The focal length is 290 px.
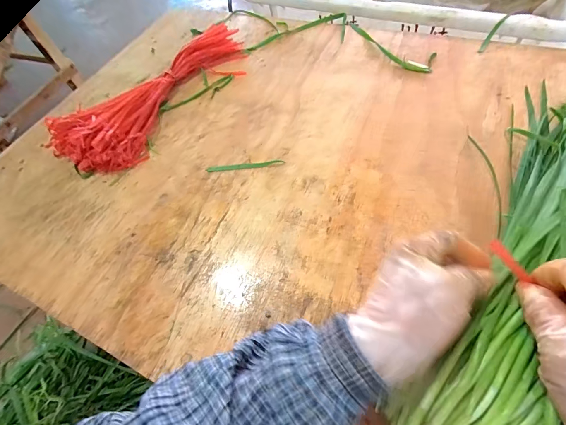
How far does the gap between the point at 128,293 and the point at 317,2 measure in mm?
611

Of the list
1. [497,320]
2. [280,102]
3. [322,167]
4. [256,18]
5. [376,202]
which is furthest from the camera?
[256,18]

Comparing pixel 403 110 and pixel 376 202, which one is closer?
pixel 376 202

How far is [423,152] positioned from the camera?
0.361 meters

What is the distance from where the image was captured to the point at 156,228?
0.350 metres

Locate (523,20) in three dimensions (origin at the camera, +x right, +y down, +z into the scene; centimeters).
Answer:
(37.2, -29.7, 45.4)

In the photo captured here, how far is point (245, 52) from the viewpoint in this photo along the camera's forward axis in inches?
20.46

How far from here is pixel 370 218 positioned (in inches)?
12.79

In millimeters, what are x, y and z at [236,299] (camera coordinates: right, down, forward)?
(-47, 88, 297)

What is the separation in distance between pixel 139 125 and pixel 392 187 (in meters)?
0.357

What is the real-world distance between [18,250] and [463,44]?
68.9cm

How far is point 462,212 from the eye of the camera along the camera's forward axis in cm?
31.3

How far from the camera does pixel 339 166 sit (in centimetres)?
36.6

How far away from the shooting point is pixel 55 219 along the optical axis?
37.2 centimetres

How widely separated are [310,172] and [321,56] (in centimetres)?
24.6

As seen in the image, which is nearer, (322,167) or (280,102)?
(322,167)

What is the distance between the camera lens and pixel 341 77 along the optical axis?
454 mm

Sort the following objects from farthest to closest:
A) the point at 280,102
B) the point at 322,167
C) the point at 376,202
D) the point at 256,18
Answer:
the point at 256,18 > the point at 280,102 > the point at 322,167 > the point at 376,202

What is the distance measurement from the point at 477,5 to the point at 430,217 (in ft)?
2.227

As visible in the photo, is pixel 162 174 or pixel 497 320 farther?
pixel 162 174

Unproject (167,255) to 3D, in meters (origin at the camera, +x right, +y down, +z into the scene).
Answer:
(-0.130, 0.049, 0.331)

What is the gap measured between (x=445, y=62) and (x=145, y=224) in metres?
0.484

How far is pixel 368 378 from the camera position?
0.165 meters
